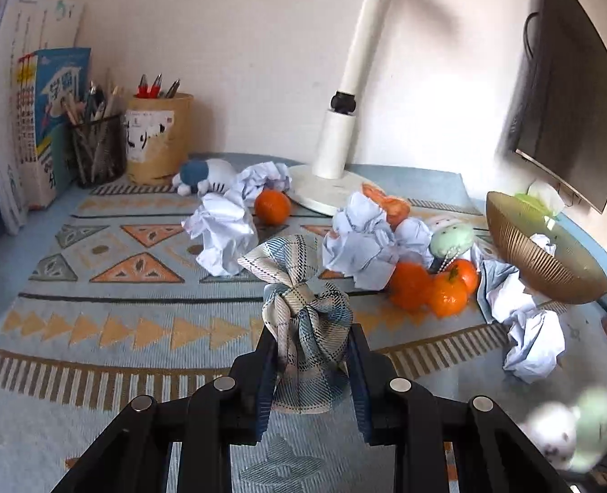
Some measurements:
(1) Is the camera closer to the blue-and-white plush @ column 205, row 175 than to the knotted plaid cloth @ column 309, row 320? (yes/no)
Solution: No
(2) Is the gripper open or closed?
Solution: Partly open, around a cloth
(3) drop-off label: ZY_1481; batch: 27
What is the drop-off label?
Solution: ZY_1481
(4) Estimate the distance between the camera and the tan pen holder @ column 160, row 139. Use centimeters.
Solution: Looks like 29.6 centimetres.
(5) Find out if the brown ribbed bowl @ column 539, row 261 is farther than 40 centimetres from the camera
(yes/no)
Solution: No
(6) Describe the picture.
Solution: A black gripper is over a table with a patterned cover, with a knotted plaid cloth between its fingers and crumpled paper, orange fruit, a bowl, pen holders and books around it.
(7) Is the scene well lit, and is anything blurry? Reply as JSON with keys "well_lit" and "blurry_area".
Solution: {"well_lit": true, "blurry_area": "lower right corner"}
